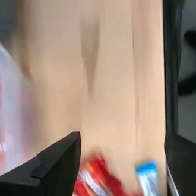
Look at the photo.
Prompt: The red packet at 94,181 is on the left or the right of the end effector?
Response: Left, that's it.

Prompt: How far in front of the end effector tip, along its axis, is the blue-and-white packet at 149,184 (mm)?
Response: 163 millimeters.

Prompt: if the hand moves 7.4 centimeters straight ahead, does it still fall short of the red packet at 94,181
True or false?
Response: True.

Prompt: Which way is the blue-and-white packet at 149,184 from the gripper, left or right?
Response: I'd say right.

